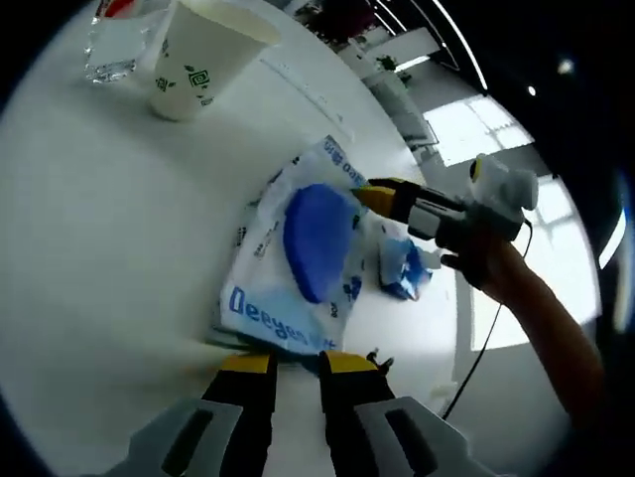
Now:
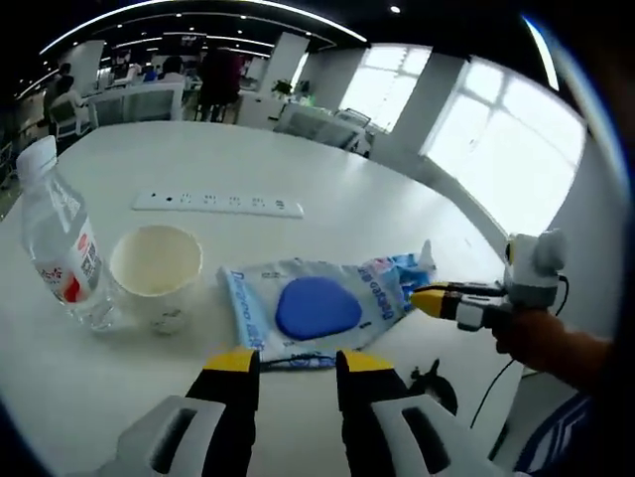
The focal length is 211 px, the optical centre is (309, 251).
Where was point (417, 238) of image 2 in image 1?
hidden
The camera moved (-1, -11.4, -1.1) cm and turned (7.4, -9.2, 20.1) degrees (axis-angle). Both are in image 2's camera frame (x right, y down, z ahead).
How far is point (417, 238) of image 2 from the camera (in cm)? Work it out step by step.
In image 1: hidden, so can't triangulate
Depth ~ 37.2 cm
